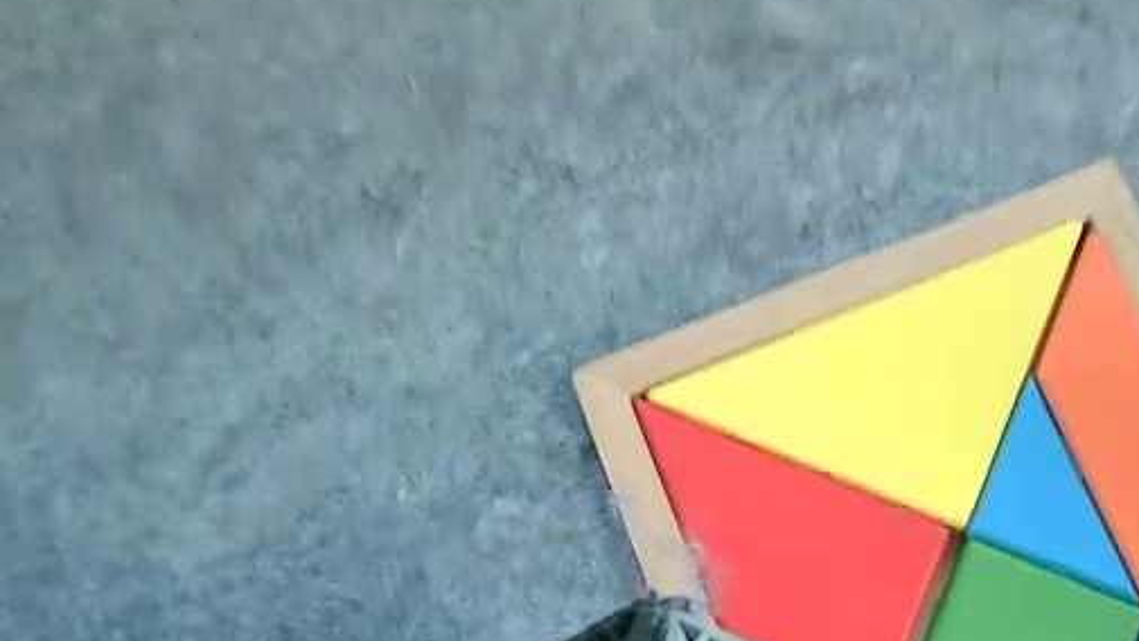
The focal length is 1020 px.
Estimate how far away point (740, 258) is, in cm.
22.1
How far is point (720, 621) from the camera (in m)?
0.195
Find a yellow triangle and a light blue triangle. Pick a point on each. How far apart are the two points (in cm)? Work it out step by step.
Yellow triangle: at (889, 393), depth: about 20.2 cm
Light blue triangle: at (1034, 515), depth: about 19.6 cm
Gap in the image plane: about 3.6 cm
Depth gap = 20.2 - 19.6 = 0.6 cm
Total distance = sqrt(gap in the image plane^2 + depth gap^2) = sqrt(3.6^2 + 0.6^2) = 3.6 cm
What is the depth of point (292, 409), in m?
0.219
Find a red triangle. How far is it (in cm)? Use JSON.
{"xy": [819, 572], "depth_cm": 19.6}
